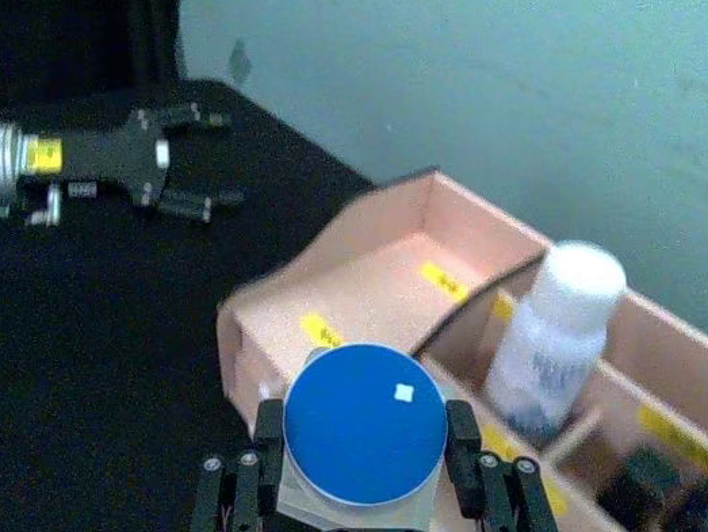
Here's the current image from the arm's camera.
Taking depth into account, point (255, 186) and point (33, 60) are 51.5 cm apart.
Out of point (57, 56) and point (226, 412), the one further from the camera is point (57, 56).
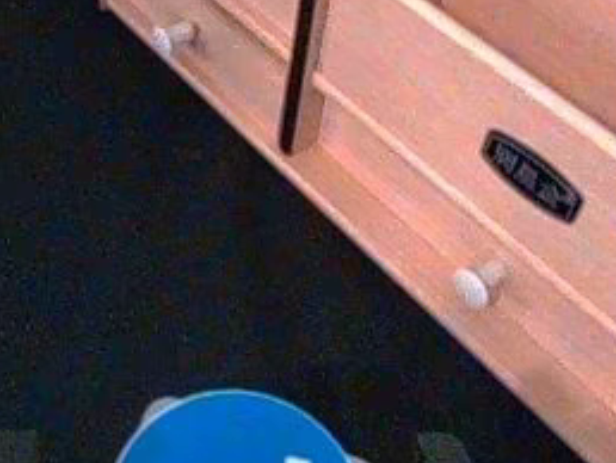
Taking depth into account, point (251, 354) and point (247, 29) are 10.8 cm apart.
Out of point (607, 204) and point (1, 239), the one further from the camera is point (1, 239).
